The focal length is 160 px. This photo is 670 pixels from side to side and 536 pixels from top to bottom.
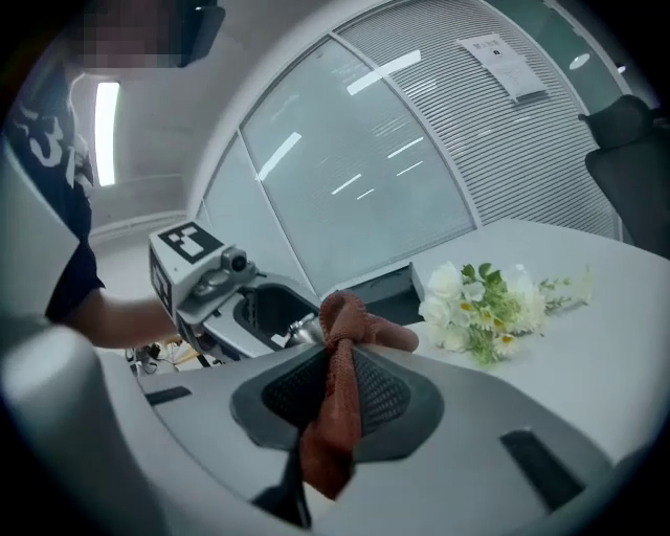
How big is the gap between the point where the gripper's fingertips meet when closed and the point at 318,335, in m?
0.021

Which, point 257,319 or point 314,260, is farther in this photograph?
point 314,260

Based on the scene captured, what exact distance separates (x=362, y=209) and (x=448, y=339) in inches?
31.45

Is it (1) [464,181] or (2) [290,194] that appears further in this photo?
(2) [290,194]

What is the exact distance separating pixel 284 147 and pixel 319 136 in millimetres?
297

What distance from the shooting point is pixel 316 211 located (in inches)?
38.83

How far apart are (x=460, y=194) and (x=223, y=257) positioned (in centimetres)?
91.3

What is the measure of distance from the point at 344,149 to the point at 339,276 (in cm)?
78.9

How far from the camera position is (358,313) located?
0.360 feet

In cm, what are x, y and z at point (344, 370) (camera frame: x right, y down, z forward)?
(0.4, 6.8, 9.3)

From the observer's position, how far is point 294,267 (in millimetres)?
1209

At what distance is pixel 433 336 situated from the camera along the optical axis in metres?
0.192

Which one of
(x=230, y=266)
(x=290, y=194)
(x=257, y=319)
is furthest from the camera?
(x=290, y=194)

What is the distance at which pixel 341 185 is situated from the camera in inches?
34.01

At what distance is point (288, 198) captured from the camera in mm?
1046

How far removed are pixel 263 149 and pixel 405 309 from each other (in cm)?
143.6

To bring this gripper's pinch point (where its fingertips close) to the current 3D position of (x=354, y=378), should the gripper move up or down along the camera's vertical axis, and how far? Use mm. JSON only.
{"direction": "down", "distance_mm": 21}

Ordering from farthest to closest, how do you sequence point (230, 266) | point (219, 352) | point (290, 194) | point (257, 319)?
point (290, 194)
point (257, 319)
point (230, 266)
point (219, 352)

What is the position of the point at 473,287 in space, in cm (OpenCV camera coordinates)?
(14.7, 2.3, 14.1)

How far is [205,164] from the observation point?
1.443 meters

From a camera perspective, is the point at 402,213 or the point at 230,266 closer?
the point at 230,266

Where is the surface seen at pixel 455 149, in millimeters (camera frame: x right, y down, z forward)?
(557, -555, 544)

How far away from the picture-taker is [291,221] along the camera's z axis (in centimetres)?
109.3

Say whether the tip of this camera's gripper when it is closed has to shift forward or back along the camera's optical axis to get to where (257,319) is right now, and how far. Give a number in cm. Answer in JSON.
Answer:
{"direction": "forward", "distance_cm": 6.9}

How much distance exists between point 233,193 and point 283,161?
71.1 centimetres

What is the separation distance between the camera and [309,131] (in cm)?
82.9

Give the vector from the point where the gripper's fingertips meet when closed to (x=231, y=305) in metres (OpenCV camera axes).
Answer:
(-0.092, -0.017, 0.023)
